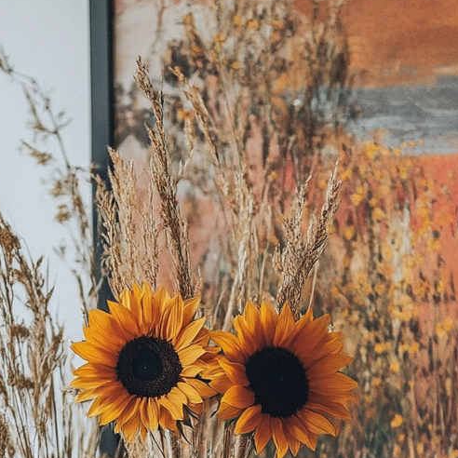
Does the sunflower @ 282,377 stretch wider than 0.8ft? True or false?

False.

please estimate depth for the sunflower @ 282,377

Approximately 4.5ft.

